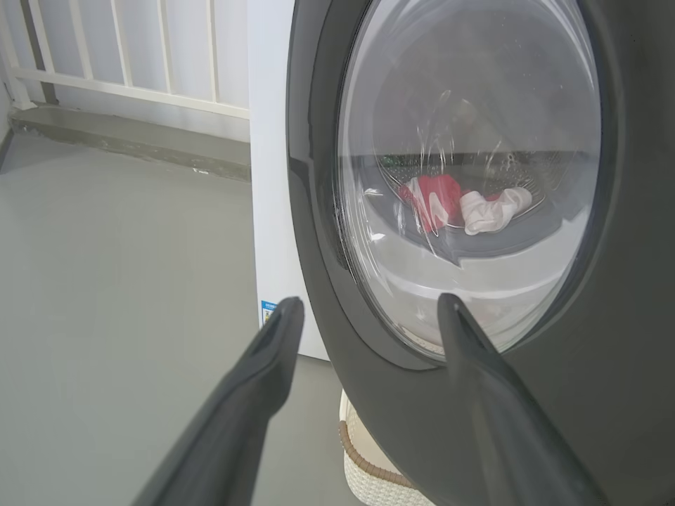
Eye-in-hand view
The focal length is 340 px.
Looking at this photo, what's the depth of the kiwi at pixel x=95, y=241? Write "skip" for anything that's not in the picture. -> skip
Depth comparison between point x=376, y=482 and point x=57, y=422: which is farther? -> Point x=57, y=422
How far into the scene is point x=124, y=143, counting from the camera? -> ~1.470 metres
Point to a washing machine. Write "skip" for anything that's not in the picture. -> x=273, y=176
